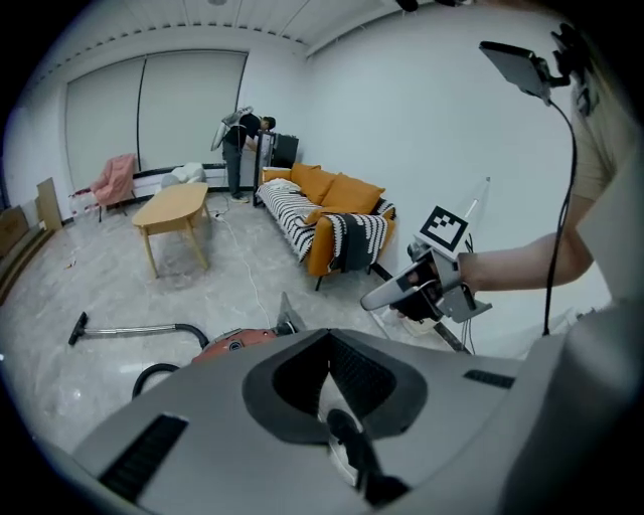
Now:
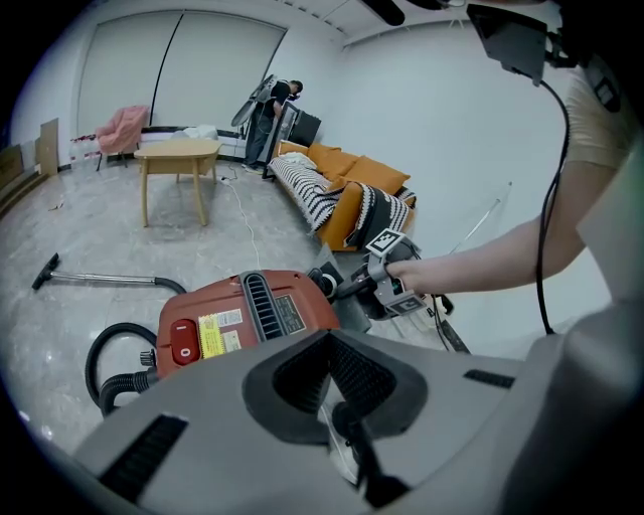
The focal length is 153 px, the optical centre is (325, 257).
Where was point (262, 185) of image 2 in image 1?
[253, 213]
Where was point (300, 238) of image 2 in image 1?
[292, 265]
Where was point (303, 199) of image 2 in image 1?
[287, 231]
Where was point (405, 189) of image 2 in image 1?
[383, 201]
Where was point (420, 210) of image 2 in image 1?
[401, 219]
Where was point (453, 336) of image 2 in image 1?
[450, 336]
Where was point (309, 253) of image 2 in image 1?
[301, 279]
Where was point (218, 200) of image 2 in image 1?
[216, 240]
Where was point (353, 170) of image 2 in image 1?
[332, 190]
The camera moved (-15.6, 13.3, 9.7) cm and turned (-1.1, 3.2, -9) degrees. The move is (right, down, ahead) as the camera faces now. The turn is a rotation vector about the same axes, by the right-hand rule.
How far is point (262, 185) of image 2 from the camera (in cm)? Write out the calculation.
Same point in image 1: (253, 213)
Lens distortion: too large to triangulate
Depth ≈ 169.6 cm
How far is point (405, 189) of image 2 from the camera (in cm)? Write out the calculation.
Same point in image 1: (383, 201)
Lens distortion: too large to triangulate
Depth ≈ 105.4 cm
